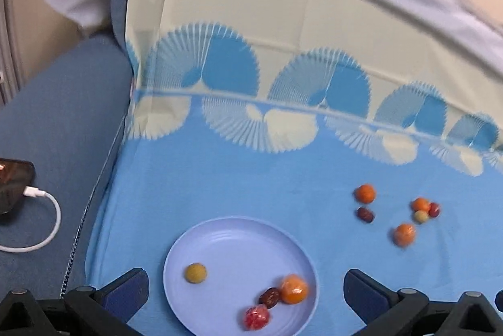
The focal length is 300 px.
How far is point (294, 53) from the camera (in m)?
0.630
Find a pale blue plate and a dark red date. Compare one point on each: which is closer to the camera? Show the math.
Pale blue plate: at (216, 235), depth: about 42.4 cm
Dark red date: at (269, 297), depth: about 35.8 cm
Depths: 35.8 < 42.4
Closer to the camera: dark red date
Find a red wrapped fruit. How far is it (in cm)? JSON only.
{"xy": [256, 318], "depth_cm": 32.9}
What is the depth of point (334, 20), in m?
0.591
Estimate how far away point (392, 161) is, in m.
0.654
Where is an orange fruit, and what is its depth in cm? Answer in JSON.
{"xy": [293, 289], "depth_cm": 36.1}
